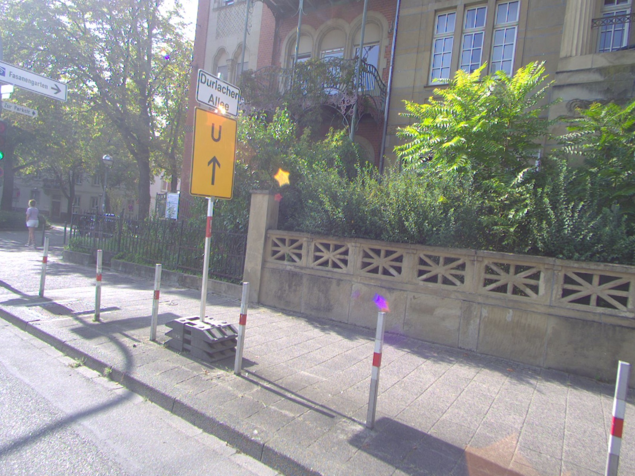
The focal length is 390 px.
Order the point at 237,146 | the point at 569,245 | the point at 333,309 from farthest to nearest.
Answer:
the point at 333,309 → the point at 569,245 → the point at 237,146

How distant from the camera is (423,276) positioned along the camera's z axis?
6.47 meters

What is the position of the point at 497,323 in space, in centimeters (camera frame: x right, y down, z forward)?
(243, 112, 529)

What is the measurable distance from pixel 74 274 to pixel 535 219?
9288 millimetres

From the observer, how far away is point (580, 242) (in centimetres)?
499

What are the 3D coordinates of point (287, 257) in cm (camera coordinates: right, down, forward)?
(-54, 35, 710)

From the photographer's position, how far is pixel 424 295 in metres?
5.81

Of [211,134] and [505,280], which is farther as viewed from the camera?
[505,280]

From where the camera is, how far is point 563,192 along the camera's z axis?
545cm

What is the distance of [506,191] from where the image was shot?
5.75 meters

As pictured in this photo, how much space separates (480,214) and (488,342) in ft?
6.31

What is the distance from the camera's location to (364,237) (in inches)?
252

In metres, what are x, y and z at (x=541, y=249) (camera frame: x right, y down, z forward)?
(3.01, 0.15, 5.26)

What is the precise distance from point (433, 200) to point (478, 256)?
1.00 meters

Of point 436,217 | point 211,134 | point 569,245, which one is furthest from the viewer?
point 436,217

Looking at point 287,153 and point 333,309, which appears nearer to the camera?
point 333,309

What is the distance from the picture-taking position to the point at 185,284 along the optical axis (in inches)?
325

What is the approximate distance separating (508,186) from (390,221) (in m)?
1.91

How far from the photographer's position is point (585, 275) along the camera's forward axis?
5084 millimetres

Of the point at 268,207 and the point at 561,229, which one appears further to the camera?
the point at 268,207

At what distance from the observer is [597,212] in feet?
17.5

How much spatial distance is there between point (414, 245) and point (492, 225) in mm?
1126

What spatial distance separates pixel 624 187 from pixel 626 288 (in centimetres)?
212
